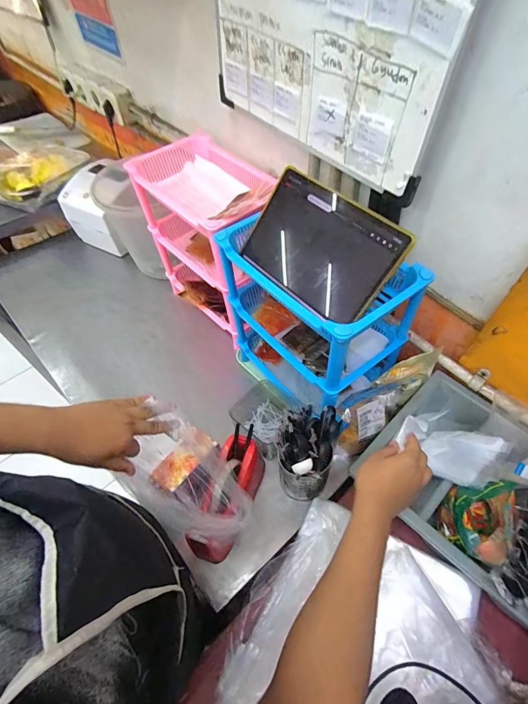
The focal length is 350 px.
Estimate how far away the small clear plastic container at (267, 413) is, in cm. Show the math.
Edges: (292, 395), (260, 441)
Physical size ≈ 12.0 cm
Apparent size = sqrt((292 - 260)^2 + (441 - 395)^2) = 56 px
Depth = focal length * physical size / apparent size = 350 * 12.0 / 56 = 75.0 cm
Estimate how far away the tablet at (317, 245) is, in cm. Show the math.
Edges: (259, 214), (383, 286)
Physical size ≈ 21.7 cm
Apparent size = sqrt((383 - 259)^2 + (286 - 214)^2) = 143 px
Depth = focal length * physical size / apparent size = 350 * 21.7 / 143 = 53.1 cm
